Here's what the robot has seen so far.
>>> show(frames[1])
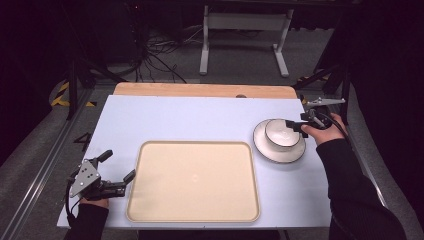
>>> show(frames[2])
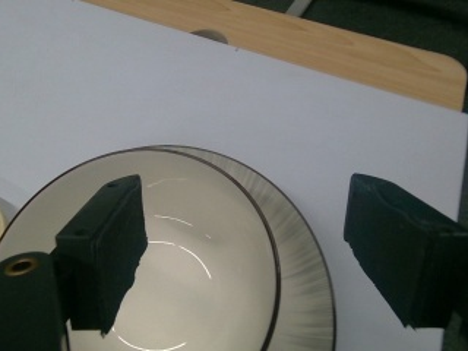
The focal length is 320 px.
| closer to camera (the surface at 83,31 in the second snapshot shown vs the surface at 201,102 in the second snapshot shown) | surface at 201,102 in the second snapshot shown |
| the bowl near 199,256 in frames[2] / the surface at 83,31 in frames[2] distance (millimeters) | 260 |
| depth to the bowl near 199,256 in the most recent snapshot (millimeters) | 194 |
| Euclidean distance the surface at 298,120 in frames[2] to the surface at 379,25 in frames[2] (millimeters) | 1333 |
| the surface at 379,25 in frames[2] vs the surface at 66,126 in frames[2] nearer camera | surface at 66,126 in frames[2] |
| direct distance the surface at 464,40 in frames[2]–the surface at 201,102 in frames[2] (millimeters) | 1462 |
